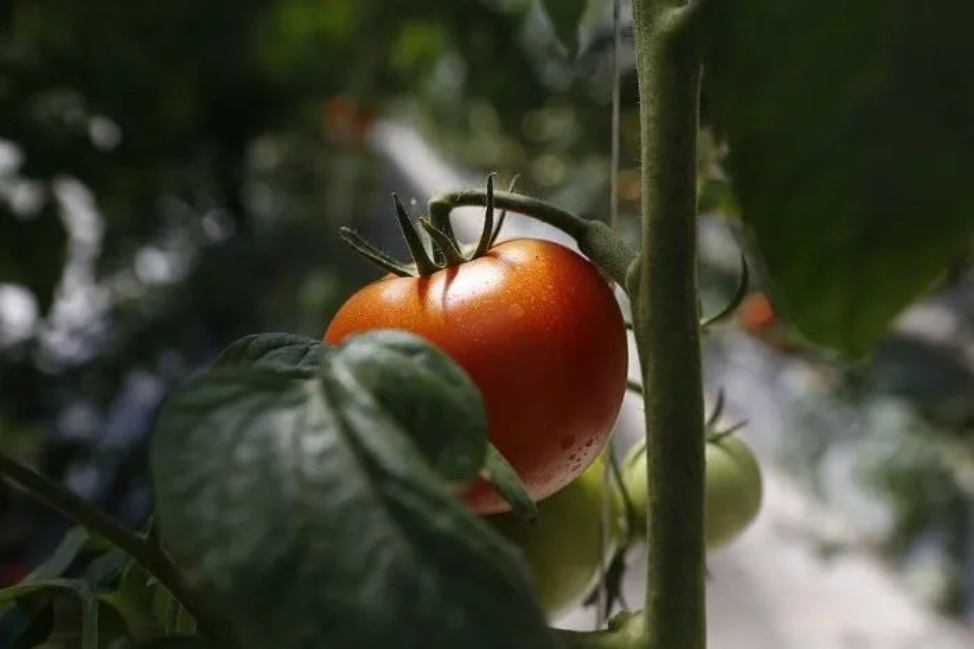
- Tell me the distance between the green unripe tomato at (565, 539) and the ripe red tomato at (516, 351).
1. 4 inches 2. 2 inches 3. 7 inches 4. 1 inch
- 1
- Tell me if the ripe red tomato at (516, 351) is wider than 3.6 inches.
1. No 2. Yes
- 1
- Depth to the tomato calyx at (437, 237), please.
1. 16 inches 2. 7 inches
- 1
- The ripe red tomato at (516, 351) or the green leaf at (391, 386): which one is farther away from the camera?
1. the green leaf 2. the ripe red tomato
- 2
